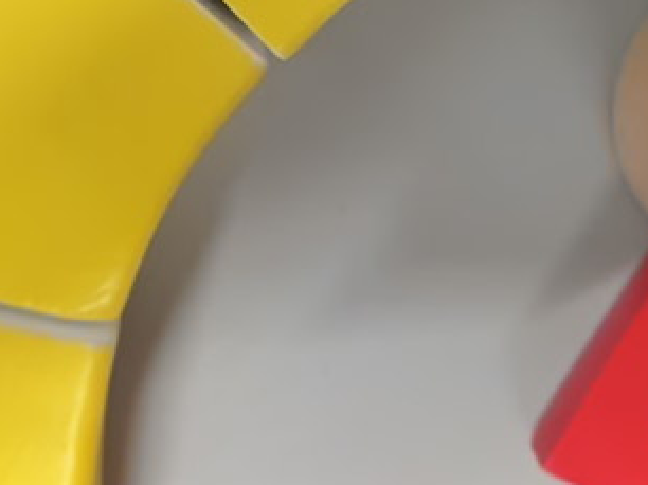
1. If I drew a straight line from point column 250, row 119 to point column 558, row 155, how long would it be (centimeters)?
Roughly 4.1 centimetres.
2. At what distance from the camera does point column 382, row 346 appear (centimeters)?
I'd estimate 15.1 centimetres.
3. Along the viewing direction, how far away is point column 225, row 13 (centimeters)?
The depth is 11.4 centimetres.
